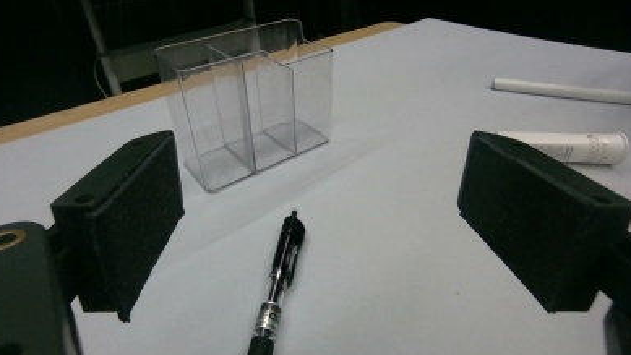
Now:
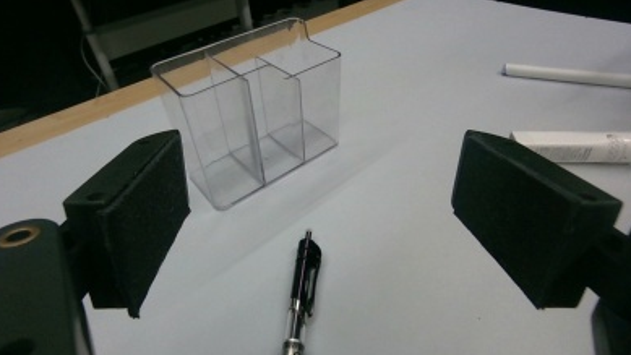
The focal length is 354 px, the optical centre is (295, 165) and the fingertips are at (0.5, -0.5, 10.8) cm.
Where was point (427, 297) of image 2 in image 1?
[408, 273]
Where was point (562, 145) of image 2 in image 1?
[544, 143]
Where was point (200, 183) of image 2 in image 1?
[193, 170]
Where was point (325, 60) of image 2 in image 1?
[317, 54]
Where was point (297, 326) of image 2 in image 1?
[276, 292]
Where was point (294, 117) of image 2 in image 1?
[287, 117]
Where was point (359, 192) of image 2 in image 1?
[347, 181]
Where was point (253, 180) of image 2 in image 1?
[245, 168]
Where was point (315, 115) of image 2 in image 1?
[308, 115]
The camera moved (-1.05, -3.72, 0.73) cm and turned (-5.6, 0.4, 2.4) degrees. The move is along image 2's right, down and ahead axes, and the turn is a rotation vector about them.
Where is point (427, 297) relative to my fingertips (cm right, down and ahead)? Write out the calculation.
Match in image 1: (408, 273)
Lens distortion: small
Without the rotation = (408, 273) rotated by (5.6, -0.4, -2.4) degrees = (406, 231)
Parallax in y = 231 - 297 = -66 px
Pixels from centre = 231 - 165 = 66 px
Depth = (focal length * move down - pixels from centre * move ahead) / parallax = (354 * (-3.72) - 66 * 0.73) / (-66) = (-1316.88 - 48.18) / (-66) = -1365.06 / (-66) = 20.7 cm
Right of the camera = (x - centre x) * depth / focal length = (427 - 295) * 20.7 / 354 = 7.7 cm
Down from the camera = (y - centre y) * depth / focal length = (297 - 165) * 20.7 / 354 = 7.7 cm
Offset = (right, down, depth) - fingertips = (7.7, 7.7, 20.7) - (0.5, -0.5, 10.8) = (7.2, 8.2, 9.9) cm
Would closing now pinch that exact spot? no
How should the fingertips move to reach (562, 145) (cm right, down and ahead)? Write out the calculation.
Match in image 1: (544, 143)
Lens distortion: small
Without the rotation = (544, 143) rotated by (5.6, -0.4, -2.4) degrees = (541, 98)
Parallax in y = 98 - 145 = -47 px
Pixels from centre = 98 - 165 = -67 px
Depth = (focal length * move down - pixels from centre * move ahead) / parallax = (354 * (-3.72) - (-67) * 0.73) / (-47) = (-1316.88 - (-48.91)) / (-47) = -1267.97 / (-47) = 27.0 cm
Right of the camera ~ 20.6 cm
Down from the camera ~ -1.6 cm
Offset = (right, down, depth) - fingertips = (20.6, -1.6, 27.0) - (0.5, -0.5, 10.8) = (20.1, -1.1, 16.2) cm
Would closing now pinch that exact spot? no
